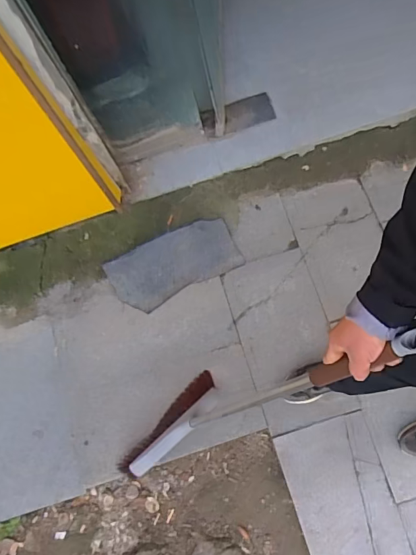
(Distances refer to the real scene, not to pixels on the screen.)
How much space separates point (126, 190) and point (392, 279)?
1309 mm

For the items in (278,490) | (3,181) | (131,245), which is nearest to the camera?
(278,490)

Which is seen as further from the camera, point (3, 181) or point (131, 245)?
point (131, 245)

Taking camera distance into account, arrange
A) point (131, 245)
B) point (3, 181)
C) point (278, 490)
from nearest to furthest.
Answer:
point (278, 490) → point (3, 181) → point (131, 245)

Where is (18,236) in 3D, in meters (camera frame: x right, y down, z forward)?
(-0.642, -0.127, 1.592)

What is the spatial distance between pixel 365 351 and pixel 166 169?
1311 mm

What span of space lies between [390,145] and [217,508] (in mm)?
1416

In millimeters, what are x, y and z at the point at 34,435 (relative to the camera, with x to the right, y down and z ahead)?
(-542, 510, 1356)

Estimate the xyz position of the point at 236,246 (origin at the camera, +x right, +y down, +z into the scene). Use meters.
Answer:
(0.112, -0.104, 1.561)

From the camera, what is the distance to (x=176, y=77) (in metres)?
1.64

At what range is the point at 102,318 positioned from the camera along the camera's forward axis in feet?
4.92

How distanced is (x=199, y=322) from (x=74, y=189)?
0.59 meters

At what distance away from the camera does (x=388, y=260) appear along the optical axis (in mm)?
485

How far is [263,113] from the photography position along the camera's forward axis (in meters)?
1.73

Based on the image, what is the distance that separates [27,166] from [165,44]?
70.5cm

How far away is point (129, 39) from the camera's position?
62.80 inches

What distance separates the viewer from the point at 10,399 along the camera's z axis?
4.625 ft

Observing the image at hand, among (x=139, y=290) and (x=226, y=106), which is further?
(x=226, y=106)

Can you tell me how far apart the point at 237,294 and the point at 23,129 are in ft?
2.54

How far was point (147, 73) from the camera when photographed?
63.10 inches

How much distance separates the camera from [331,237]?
5.030ft

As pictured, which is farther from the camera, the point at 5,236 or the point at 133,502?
the point at 5,236

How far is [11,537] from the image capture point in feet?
4.21
